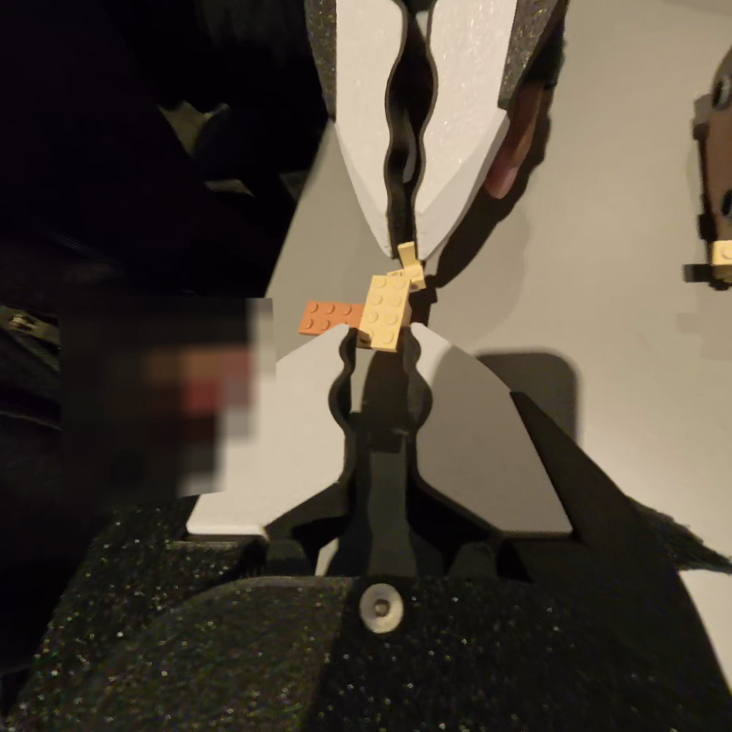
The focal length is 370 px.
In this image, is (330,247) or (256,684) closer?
(256,684)

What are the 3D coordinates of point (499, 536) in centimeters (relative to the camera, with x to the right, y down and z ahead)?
(2.3, 2.9, 6.3)

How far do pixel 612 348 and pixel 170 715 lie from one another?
0.562 ft

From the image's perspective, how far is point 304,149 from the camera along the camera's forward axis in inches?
14.50

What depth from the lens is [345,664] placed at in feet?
0.150

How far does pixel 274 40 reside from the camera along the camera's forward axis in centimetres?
26.6

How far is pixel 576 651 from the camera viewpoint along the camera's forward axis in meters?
0.046

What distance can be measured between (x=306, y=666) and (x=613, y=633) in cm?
4.2

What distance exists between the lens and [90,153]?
0.204 m

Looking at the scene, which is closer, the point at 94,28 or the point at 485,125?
the point at 485,125

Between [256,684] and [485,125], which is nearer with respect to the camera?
[256,684]

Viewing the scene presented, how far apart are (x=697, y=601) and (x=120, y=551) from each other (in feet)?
0.553

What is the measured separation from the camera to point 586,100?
0.182 meters

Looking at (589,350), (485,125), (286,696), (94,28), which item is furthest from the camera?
(94,28)

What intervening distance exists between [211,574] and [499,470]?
2.13 inches

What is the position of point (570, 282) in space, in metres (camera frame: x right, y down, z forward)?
(0.095, -0.039, 0.163)

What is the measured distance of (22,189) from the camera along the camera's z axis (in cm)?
17.8

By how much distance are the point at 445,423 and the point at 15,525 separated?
0.725 feet

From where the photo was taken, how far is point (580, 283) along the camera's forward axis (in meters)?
0.161

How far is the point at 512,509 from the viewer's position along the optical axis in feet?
0.218

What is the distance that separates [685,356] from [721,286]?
32 millimetres

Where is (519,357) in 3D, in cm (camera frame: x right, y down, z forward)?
(7.1, -0.4, 16.4)

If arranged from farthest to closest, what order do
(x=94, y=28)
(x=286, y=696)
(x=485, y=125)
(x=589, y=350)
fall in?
1. (x=94, y=28)
2. (x=589, y=350)
3. (x=485, y=125)
4. (x=286, y=696)
